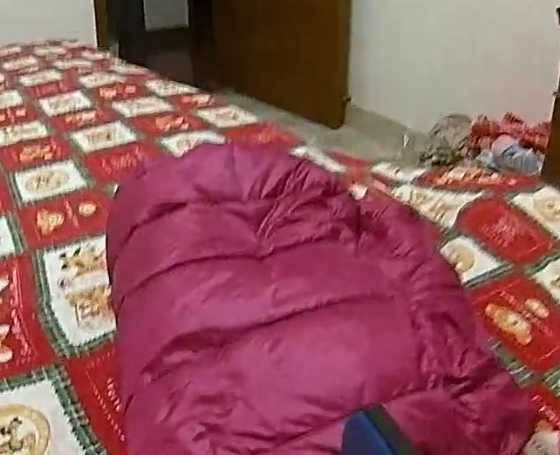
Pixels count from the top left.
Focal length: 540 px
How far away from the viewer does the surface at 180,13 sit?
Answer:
4.08 m
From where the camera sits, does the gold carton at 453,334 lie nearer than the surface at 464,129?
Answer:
I don't see the gold carton anywhere in the frame.
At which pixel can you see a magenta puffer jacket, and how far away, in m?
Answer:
262,319, 0.29 m
